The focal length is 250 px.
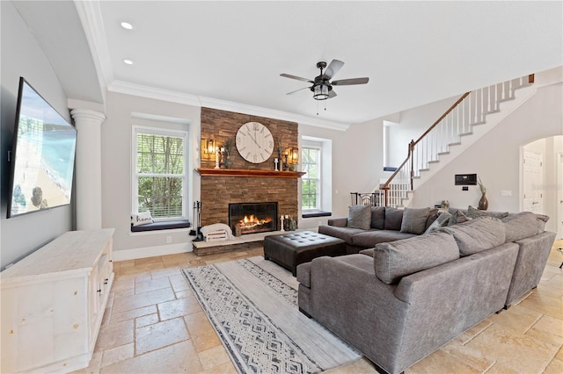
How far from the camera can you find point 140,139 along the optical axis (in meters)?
4.62

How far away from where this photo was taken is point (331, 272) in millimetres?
1985

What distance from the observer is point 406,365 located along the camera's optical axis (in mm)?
1569

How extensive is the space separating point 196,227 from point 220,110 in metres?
2.38

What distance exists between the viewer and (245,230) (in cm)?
534

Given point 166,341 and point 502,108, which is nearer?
point 166,341

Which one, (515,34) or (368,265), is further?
(515,34)

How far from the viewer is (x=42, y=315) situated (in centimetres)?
163

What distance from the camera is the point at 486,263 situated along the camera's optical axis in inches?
74.7

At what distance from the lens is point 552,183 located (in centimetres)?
566

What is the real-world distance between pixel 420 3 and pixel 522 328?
9.86 feet

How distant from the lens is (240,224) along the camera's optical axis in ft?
17.2

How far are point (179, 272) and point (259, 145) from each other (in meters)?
3.02

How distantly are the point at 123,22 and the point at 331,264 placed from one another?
10.2 ft

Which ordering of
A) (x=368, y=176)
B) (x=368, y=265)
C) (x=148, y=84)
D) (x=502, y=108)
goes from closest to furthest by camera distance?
1. (x=368, y=265)
2. (x=148, y=84)
3. (x=502, y=108)
4. (x=368, y=176)

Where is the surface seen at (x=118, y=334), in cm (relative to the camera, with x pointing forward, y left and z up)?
(208, 138, -125)

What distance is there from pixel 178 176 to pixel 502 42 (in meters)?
5.27

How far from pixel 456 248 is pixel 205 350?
2.03 metres

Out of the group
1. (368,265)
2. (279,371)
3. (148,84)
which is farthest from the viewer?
(148,84)

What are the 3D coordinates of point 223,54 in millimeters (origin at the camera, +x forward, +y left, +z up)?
(3139, 732, 1681)

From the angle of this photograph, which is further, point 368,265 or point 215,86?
point 215,86

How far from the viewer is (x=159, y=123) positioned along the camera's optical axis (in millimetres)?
4715

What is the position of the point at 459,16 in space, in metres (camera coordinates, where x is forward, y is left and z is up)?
(2.40, -1.73, 1.66)
